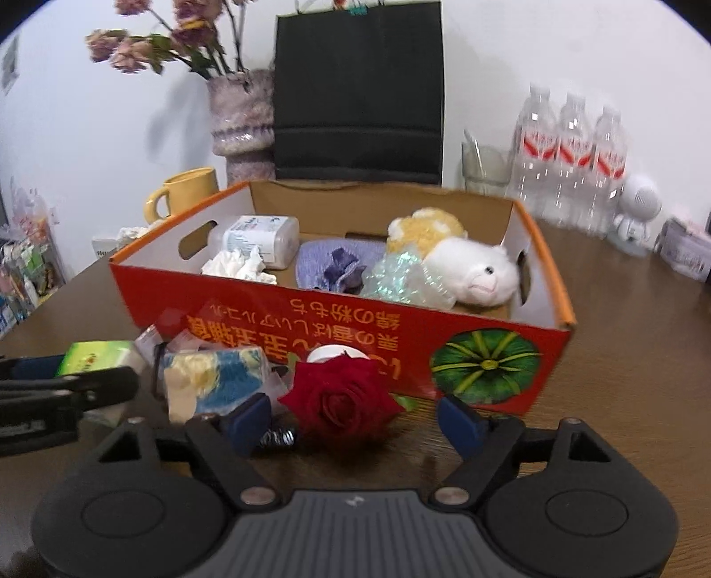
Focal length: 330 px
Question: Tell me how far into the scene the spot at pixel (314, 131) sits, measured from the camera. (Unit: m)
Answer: 0.431

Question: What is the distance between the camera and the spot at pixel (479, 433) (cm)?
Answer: 9.7

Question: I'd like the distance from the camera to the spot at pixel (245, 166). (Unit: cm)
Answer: 50.7

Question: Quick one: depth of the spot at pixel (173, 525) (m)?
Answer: 0.042

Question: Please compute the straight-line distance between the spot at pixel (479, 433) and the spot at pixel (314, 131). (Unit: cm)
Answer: 47.1

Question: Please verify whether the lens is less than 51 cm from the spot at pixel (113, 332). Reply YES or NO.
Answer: YES.

